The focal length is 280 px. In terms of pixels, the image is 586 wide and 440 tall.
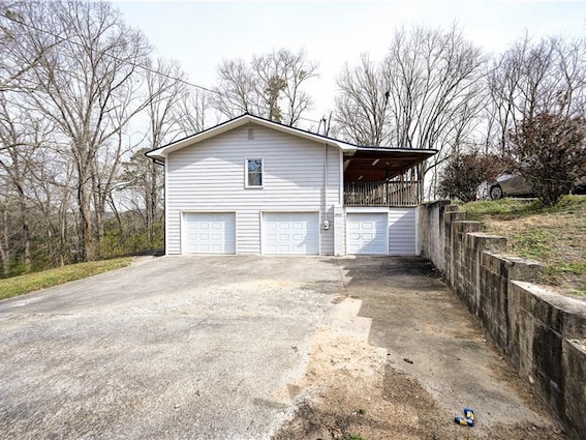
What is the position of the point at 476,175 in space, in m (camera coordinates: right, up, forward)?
(6.76, 1.64, 10.43)

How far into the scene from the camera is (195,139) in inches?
449

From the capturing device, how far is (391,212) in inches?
444

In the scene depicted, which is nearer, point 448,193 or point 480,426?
point 480,426

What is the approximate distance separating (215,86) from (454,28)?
713 inches

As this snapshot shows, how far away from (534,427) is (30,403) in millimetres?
4077

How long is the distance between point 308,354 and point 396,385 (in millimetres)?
948

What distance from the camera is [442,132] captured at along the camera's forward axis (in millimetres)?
21862

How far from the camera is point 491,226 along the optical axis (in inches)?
202

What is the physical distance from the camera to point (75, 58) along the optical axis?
14496mm

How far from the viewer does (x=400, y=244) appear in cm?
1116

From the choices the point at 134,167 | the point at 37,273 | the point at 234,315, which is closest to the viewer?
the point at 234,315

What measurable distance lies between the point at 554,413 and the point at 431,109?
931 inches

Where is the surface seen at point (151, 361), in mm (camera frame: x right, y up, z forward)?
(-1556, -1550, 3044)

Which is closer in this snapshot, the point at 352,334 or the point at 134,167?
the point at 352,334

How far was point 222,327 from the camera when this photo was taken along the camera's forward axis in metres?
3.94

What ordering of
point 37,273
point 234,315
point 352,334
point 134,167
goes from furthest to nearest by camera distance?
point 134,167 → point 37,273 → point 234,315 → point 352,334

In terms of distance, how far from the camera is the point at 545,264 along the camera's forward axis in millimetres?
3170

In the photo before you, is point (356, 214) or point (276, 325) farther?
point (356, 214)

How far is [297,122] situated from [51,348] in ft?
75.4

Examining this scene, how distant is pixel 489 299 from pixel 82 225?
18.0 meters

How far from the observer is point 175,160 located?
38.6 feet

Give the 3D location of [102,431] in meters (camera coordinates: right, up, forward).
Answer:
(-1.42, -1.57, 2.06)
